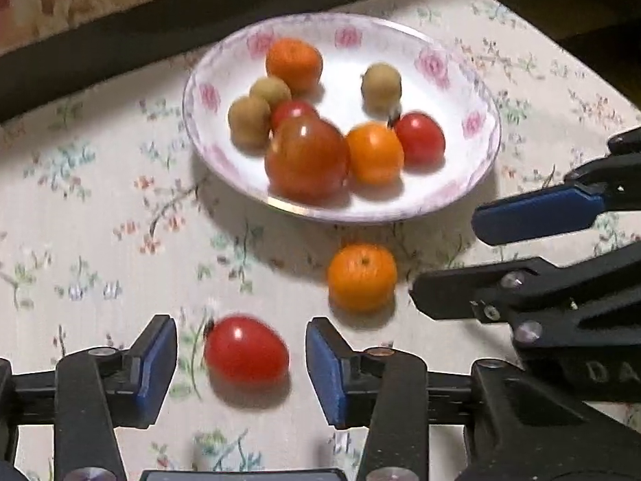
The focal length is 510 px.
Would you mind estimating how wide the red tomato @ (243, 352) is?
(a) 0.071m
(b) 0.034m
b

Between the small tan fruit @ (247, 116) and the red tomato @ (243, 352), what's closest to the camera?
(a) the red tomato
(b) the small tan fruit
a

how far apart the small tan fruit @ (247, 116) and the red tomato @ (243, 352)
(a) 0.295m
(b) 0.136m
b

